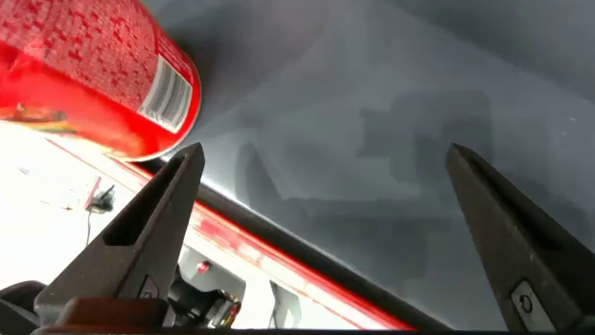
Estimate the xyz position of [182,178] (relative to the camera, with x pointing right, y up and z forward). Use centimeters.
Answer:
(-3.8, -0.3, 10.4)

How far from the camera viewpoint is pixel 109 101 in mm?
117

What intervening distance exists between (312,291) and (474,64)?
14.7 centimetres

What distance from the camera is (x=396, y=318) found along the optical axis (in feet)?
0.49

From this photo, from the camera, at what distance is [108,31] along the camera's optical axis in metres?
0.10

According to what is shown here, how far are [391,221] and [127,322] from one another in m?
0.12

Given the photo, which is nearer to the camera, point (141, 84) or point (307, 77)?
point (141, 84)

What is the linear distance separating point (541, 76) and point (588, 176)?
57 mm

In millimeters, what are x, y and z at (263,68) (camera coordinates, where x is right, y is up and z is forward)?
(-18, 54, 172)

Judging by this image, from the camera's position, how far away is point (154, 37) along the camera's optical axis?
5.12 inches

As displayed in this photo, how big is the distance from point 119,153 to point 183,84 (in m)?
0.04

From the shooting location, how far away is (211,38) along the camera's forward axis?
178 mm

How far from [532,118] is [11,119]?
0.23m

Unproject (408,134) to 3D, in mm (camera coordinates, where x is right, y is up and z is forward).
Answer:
(58, 17, 163)

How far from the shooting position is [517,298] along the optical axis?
81 mm

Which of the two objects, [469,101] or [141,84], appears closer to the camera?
[141,84]

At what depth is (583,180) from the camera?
157mm

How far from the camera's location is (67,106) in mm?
106

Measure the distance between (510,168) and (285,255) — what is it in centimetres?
12.3

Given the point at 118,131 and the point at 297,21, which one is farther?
the point at 297,21

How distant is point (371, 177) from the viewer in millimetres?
159
